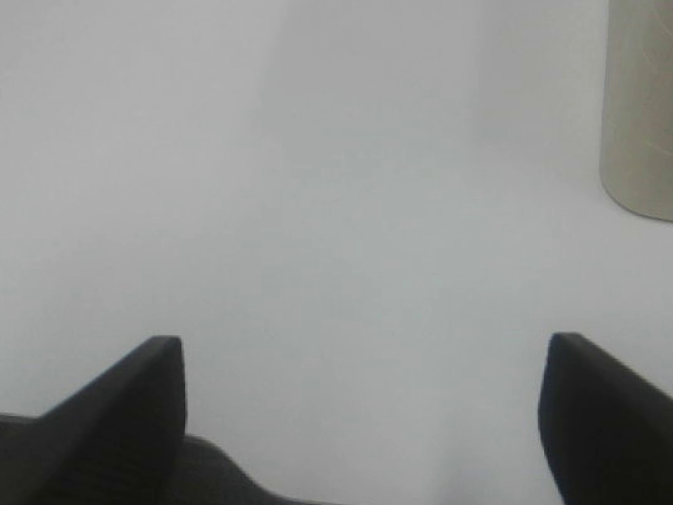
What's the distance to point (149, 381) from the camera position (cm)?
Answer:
10.3 cm
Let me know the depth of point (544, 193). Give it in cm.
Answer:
39.4 cm
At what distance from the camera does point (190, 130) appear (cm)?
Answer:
43.3 cm
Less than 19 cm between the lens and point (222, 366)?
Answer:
no
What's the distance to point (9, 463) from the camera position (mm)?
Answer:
78 mm
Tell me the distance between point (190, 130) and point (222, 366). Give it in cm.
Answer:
17.2 cm
